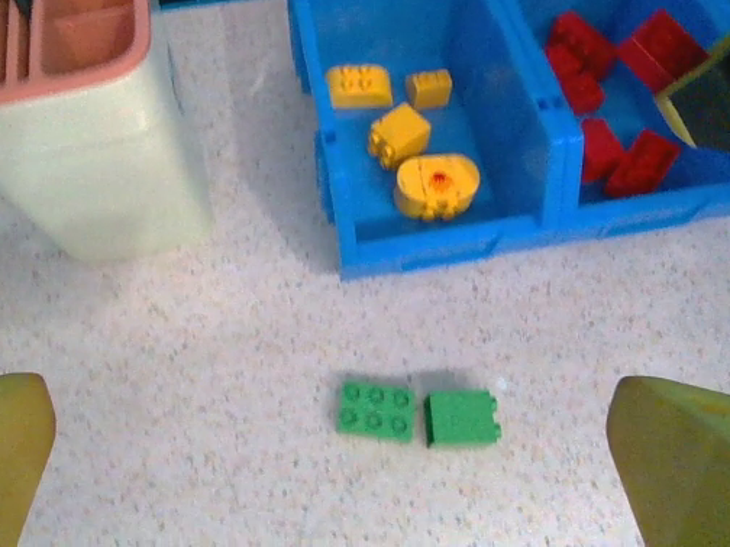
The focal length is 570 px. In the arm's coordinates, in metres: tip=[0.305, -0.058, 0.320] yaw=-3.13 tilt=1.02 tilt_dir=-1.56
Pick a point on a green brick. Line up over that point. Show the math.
Green brick: at (371, 410)
Where the gripper would land: (327, 506)
Error right in the image ~ 0.028 m
Error up in the image ~ 0.055 m
Image right, in the arm's axes = (cos(yaw), sin(yaw)) = (cos(-3.13), sin(-3.13)) = (-1.000, -0.012)
Image up, in the arm's axes = (-sin(yaw), cos(yaw)) = (0.012, -1.000)
Move = error right * image right + error up * image up = 0.028 * (-1.000, -0.012) + 0.055 * (0.012, -1.000) = (-0.027, -0.055) m
Target = tip + move = (0.305, -0.058) + (-0.027, -0.055) = (0.278, -0.113) m
Distance to move = sqrt((-0.027)**2 + (-0.055)**2) = 0.061 m
Lined up already (within 0.02 m)? 0.061 >= 0.02, so no
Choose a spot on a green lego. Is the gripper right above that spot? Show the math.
Green lego: at (458, 416)
Where the gripper would land: (327, 506)
Error right in the image ~ 0.082 m
Error up in the image ~ 0.049 m
Image right, in the arm's axes = (cos(yaw), sin(yaw)) = (cos(-3.13), sin(-3.13)) = (-1.000, -0.012)
Image up, in the arm's axes = (-sin(yaw), cos(yaw)) = (0.012, -1.000)
Move = error right * image right + error up * image up = 0.082 * (-1.000, -0.012) + 0.049 * (0.012, -1.000) = (-0.081, -0.050) m
Target = tip + move = (0.305, -0.058) + (-0.081, -0.050) = (0.224, -0.108) m
Distance to move = sqrt((-0.081)**2 + (-0.050)**2) = 0.095 m
Lined up (within 0.02 m)? 0.095 >= 0.02, so no
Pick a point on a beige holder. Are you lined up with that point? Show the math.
Beige holder: at (60, 104)
Where the gripper would land: (327, 506)
Error right in the image ~ -0.134 m
Error up in the image ~ 0.165 m
Image right, in the arm's axes = (cos(yaw), sin(yaw)) = (cos(-3.13), sin(-3.13)) = (-1.000, -0.012)
Image up, in the arm's axes = (-sin(yaw), cos(yaw)) = (0.012, -1.000)
Move = error right * image right + error up * image up = -0.134 * (-1.000, -0.012) + 0.165 * (0.012, -1.000) = (0.136, -0.163) m
Target = tip + move = (0.305, -0.058) + (0.136, -0.163) = (0.441, -0.221) m
Distance to move = sqrt(0.136**2 + (-0.163)**2) = 0.212 m
Lined up (within 0.02 m)? 0.212 >= 0.02, so no
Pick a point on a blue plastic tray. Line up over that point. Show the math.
Blue plastic tray: at (468, 7)
Where the gripper would land: (327, 506)
Error right in the image ~ 0.113 m
Error up in the image ~ 0.349 m
Image right, in the arm's axes = (cos(yaw), sin(yaw)) = (cos(-3.13), sin(-3.13)) = (-1.000, -0.012)
Image up, in the arm's axes = (-sin(yaw), cos(yaw)) = (0.012, -1.000)
Move = error right * image right + error up * image up = 0.113 * (-1.000, -0.012) + 0.349 * (0.012, -1.000) = (-0.109, -0.350) m
Target = tip + move = (0.305, -0.058) + (-0.109, -0.350) = (0.196, -0.408) m
Distance to move = sqrt((-0.109)**2 + (-0.350)**2) = 0.367 m
Lined up already (within 0.02 m)? 0.367 >= 0.02, so no
